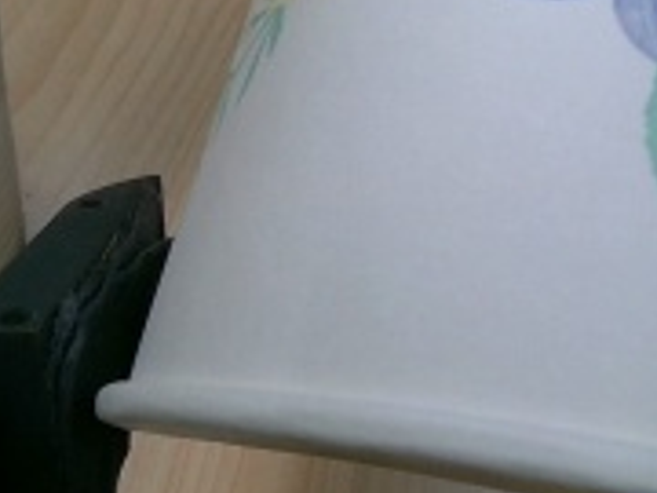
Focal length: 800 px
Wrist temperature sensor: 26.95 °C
Question: How distant is the spot at pixel (166, 461) from the cup at (490, 147)? Give it in centimetres. Roughly is fine. Write numbers in words.
Answer: seventeen centimetres

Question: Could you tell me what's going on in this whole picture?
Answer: A white, tapered paper cup with a rolled rim and bits of green and bluish-purple decoration fills most of the view. A dark, worn-looking gripper finger is beside it on the left. Behind them is a light surface with wood grain.

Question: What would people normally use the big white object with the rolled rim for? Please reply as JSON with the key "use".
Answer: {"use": "holding drinks"}

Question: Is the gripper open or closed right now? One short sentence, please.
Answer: Only one dark finger is clearly visible, so I can't tell whether the gripper is open or closed.

Question: Judging from the image, how far is the spot at pixel (487, 74) from the spot at pixel (23, 465)? Give it in centimetres. Roughly is fine. Write numbers in words.
Answer: five centimetres

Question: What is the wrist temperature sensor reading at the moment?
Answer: 26.95 °C

